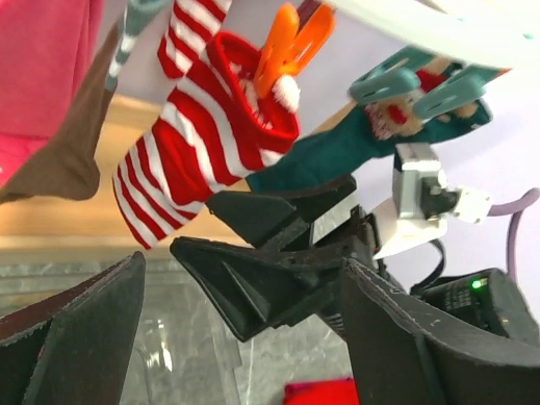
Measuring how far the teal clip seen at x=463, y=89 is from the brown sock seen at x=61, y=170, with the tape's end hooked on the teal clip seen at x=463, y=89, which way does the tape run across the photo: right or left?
left
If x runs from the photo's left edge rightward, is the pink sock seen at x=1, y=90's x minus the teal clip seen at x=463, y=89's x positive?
no
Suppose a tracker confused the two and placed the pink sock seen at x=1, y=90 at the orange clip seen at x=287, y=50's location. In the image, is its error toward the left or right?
right
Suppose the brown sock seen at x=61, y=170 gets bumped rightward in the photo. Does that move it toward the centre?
yes
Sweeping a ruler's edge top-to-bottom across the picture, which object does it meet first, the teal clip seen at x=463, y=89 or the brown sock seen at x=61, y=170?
the teal clip
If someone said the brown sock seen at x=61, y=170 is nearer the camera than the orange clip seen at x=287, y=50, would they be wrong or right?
wrong
